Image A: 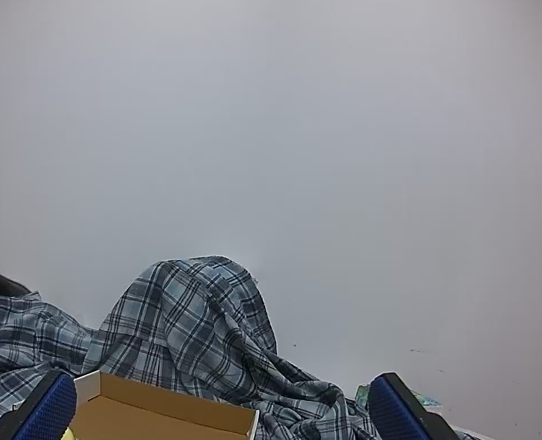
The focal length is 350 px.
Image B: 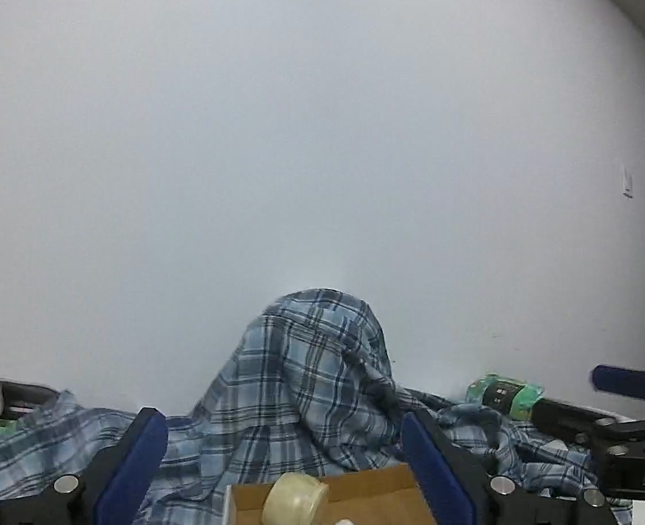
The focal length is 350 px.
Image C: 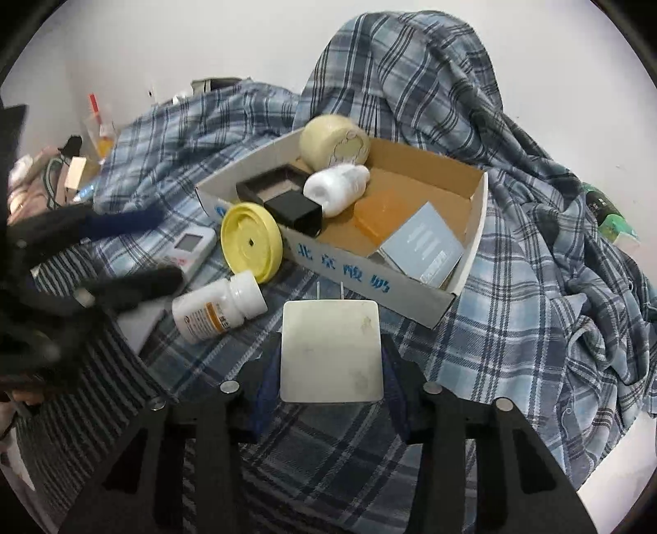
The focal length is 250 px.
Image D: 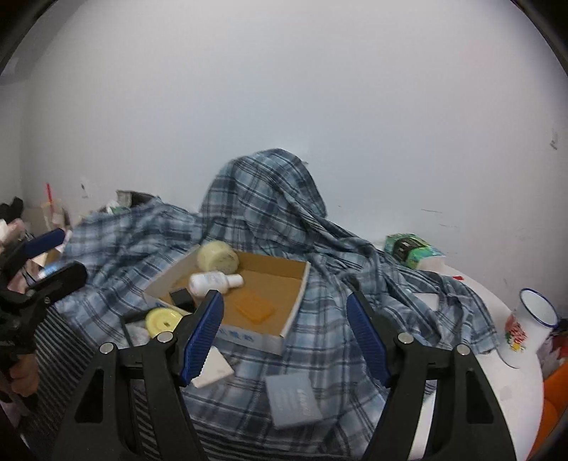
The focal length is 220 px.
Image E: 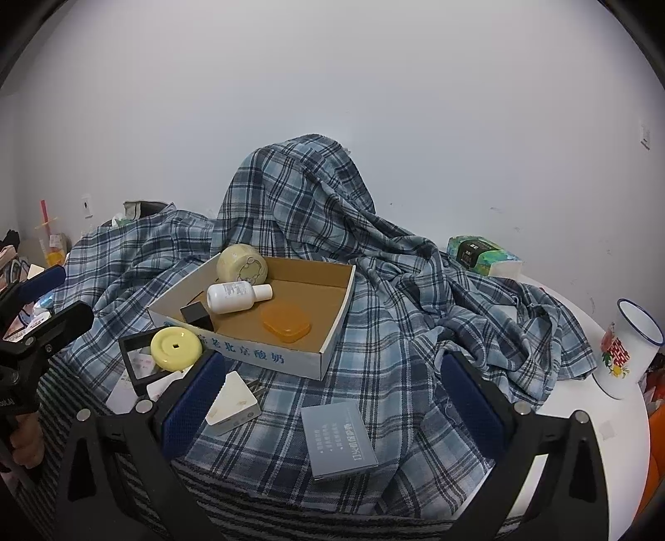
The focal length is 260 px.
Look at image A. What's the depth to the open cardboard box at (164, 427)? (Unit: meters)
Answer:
Its depth is about 0.368 m.
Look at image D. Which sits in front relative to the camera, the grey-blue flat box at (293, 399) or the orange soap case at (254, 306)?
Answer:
The grey-blue flat box is closer to the camera.
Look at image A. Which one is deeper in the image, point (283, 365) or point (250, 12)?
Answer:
The more distant is point (250, 12).
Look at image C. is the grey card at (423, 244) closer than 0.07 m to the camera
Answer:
No
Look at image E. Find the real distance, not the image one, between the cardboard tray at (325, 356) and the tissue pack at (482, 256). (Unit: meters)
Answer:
The distance is about 0.336 m.
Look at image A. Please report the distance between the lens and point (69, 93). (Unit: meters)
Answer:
Somewhere near 0.711 m.
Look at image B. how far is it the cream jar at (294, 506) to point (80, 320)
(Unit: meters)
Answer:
About 0.412 m apart.
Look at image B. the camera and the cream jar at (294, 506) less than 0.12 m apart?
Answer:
No
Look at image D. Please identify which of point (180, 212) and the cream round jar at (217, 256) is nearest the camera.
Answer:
I'd say the cream round jar at (217, 256).
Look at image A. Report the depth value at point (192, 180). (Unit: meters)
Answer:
Roughly 0.678 m.
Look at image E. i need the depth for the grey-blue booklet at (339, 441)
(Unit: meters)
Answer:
Roughly 0.160 m from the viewpoint.
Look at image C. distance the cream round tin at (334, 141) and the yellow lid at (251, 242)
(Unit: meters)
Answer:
It comes to 0.133 m.
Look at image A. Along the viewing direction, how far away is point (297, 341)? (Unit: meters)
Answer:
The depth is 0.633 m.
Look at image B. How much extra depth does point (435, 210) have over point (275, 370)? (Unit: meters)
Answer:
Just about 0.224 m.
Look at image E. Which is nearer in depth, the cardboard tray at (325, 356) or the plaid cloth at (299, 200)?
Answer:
It looks like the cardboard tray is nearer.
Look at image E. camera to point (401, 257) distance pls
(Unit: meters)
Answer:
0.386 m, roughly.
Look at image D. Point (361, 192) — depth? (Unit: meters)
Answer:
Estimated at 0.536 m.
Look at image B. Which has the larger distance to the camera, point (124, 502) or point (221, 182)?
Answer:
It's point (221, 182).
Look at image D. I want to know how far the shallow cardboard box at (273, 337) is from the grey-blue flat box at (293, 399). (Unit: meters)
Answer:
I get 0.080 m.
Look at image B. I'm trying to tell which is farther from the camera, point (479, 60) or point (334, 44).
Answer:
Point (479, 60) is the farther one.
